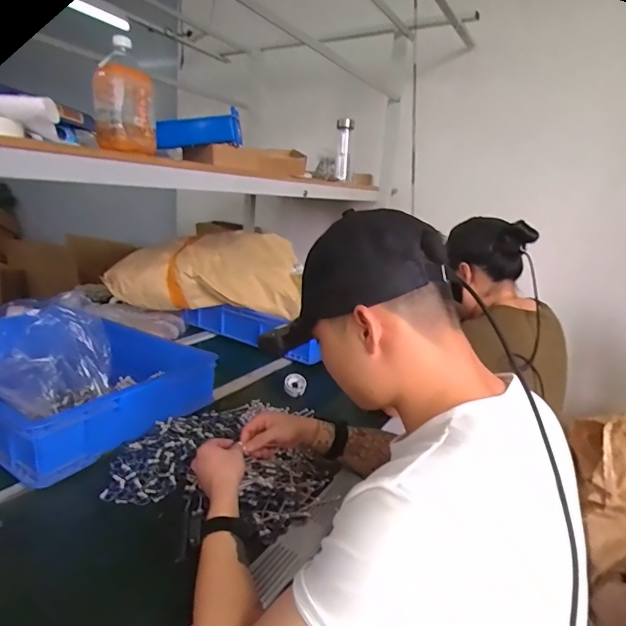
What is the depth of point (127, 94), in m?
0.73
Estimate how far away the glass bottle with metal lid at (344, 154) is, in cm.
151.6
